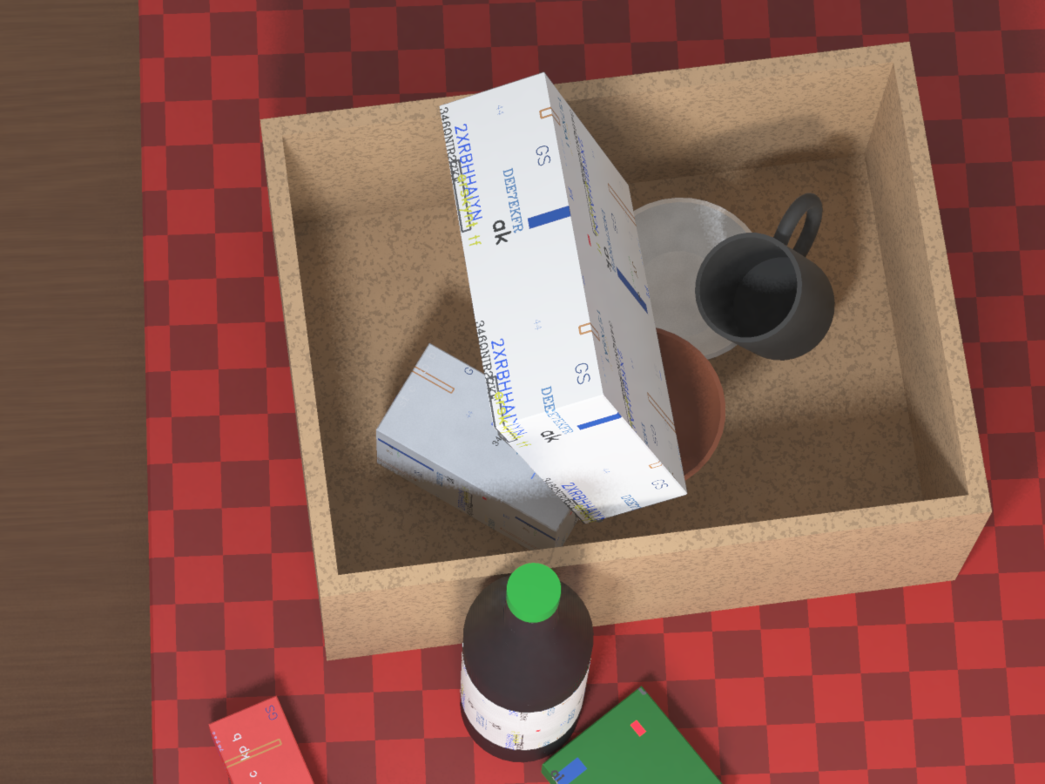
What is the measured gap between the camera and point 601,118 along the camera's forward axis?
96.82 inches

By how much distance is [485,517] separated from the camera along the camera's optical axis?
2.500 metres

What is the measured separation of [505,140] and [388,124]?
0.411 feet

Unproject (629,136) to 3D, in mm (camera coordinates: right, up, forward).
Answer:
(67, 160, 2498)

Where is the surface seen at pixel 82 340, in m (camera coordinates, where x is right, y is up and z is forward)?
(-0.371, 0.044, 3.359)

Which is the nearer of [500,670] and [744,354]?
[500,670]

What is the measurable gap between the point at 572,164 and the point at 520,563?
0.236 meters

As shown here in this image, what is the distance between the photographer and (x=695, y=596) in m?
2.462

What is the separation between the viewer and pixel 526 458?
228.8 cm

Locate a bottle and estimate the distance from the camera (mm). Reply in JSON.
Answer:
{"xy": [524, 665], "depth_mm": 2274}

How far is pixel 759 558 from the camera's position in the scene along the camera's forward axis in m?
2.390

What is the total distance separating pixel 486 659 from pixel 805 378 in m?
0.368

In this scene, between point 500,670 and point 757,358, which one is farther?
point 757,358

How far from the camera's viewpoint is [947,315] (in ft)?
7.840

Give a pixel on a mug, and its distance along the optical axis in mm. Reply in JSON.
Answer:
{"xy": [769, 287], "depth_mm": 2516}

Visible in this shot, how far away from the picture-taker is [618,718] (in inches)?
96.82

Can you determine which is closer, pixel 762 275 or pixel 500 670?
pixel 500 670

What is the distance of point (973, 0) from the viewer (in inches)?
103.58

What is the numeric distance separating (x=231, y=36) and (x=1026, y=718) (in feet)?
2.230
